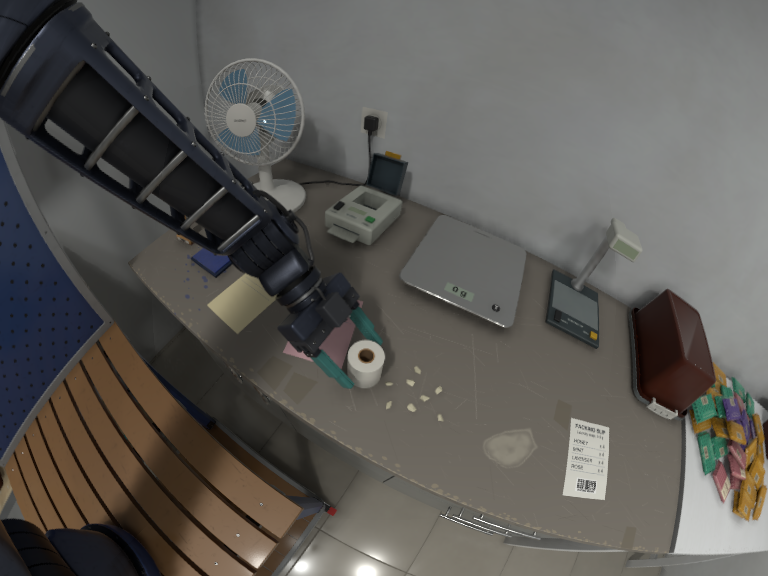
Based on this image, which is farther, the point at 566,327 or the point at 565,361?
the point at 566,327

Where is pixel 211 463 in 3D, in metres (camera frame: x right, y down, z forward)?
(-0.283, 0.288, 0.367)

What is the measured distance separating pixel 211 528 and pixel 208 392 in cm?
110.0

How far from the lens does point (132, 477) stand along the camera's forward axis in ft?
1.003

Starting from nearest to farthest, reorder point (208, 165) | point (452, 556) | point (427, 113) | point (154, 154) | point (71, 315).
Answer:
point (154, 154) < point (208, 165) < point (71, 315) < point (427, 113) < point (452, 556)

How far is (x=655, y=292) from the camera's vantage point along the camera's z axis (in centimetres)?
57.4

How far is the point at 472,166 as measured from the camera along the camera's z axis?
0.670 m

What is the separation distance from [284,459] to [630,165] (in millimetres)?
1532

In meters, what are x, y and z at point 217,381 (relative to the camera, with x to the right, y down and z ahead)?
(-0.827, 0.464, 1.258)

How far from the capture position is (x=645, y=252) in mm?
539

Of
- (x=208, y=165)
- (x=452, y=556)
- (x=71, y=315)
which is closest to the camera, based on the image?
(x=208, y=165)

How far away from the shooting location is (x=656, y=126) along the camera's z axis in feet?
1.183

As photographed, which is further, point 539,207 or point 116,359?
point 539,207

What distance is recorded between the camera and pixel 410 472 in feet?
1.207

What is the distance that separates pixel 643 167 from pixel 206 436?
3.332ft

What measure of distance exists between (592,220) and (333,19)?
2.745ft

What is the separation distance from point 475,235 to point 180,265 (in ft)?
2.362

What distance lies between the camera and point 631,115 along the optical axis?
0.384 meters

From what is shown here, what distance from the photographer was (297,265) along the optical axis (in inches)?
13.60

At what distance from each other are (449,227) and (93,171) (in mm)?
702

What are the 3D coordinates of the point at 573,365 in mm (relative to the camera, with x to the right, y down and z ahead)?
(392, 160, 510)

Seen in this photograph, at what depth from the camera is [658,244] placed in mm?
505

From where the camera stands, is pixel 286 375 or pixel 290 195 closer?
pixel 286 375
